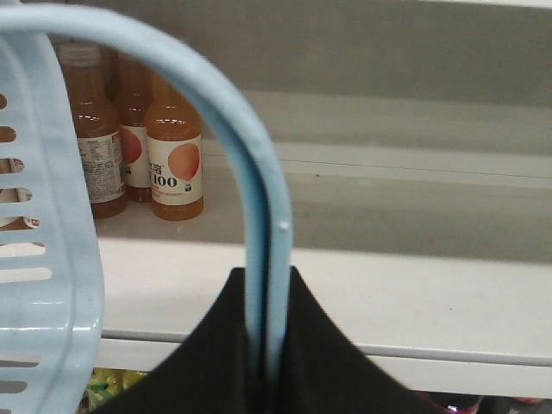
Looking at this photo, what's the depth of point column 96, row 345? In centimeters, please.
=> Approximately 24.2 cm.
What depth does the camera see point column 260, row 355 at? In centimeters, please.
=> About 9.5 cm from the camera.
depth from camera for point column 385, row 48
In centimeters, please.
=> I'd say 57.7 cm.
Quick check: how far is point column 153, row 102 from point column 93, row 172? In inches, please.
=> About 3.9 in apart.
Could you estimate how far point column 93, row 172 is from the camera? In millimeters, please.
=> Roughly 459 mm.
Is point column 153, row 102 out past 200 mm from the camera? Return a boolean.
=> True
